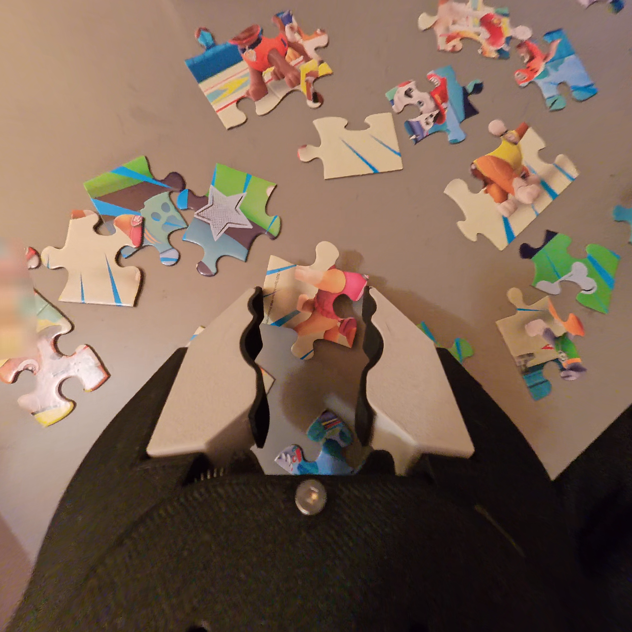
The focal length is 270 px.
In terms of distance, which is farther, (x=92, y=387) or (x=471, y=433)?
(x=92, y=387)

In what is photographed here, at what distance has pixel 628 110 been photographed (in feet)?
0.679

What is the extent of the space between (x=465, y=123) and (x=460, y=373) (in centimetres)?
20.8

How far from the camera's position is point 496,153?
195mm

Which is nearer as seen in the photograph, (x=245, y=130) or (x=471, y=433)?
(x=471, y=433)

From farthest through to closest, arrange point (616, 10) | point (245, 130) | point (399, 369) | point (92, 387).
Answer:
point (616, 10) > point (245, 130) > point (92, 387) > point (399, 369)

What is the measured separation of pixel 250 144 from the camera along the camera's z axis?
0.604ft

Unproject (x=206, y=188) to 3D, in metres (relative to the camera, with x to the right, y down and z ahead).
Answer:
(-0.073, -0.086, 0.178)

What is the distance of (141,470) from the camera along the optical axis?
0.058 m

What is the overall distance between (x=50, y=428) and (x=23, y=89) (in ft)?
0.725

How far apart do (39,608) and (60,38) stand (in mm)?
305

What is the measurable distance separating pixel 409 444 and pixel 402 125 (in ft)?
0.714

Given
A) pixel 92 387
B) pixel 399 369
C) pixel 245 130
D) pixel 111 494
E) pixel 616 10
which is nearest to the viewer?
pixel 111 494

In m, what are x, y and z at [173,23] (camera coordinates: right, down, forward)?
(-0.102, -0.209, 0.189)

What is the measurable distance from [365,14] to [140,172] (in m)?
0.205

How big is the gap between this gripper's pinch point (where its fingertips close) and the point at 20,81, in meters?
0.244

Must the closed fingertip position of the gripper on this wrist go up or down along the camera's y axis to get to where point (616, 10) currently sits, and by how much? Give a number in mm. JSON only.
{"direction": "up", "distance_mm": 234}

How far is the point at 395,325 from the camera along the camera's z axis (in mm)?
104

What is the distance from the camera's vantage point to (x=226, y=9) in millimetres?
193

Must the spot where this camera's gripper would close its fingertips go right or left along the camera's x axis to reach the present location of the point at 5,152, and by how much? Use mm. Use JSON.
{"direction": "left", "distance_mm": 201}

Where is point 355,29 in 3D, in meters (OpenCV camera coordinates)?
(0.030, -0.215, 0.199)

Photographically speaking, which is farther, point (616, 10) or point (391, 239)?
point (616, 10)

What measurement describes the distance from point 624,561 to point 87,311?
14.25 inches

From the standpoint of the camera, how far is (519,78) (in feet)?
0.665

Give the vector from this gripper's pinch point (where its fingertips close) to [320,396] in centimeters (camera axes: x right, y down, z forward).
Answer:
(0.3, 6.6, 1.5)

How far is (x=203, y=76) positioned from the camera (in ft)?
0.610

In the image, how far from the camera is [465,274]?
18.4 centimetres
